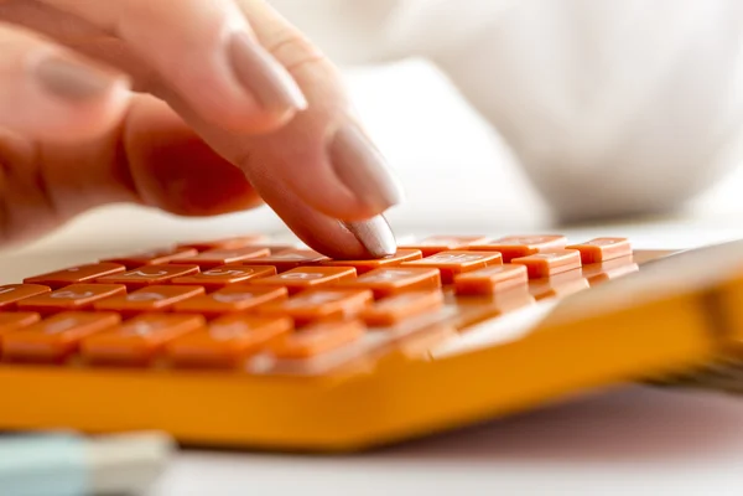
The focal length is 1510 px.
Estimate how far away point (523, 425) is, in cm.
19.0
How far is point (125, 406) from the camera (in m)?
0.183
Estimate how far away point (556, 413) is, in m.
0.194
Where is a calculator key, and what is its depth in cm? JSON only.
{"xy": [227, 340], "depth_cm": 18.5}
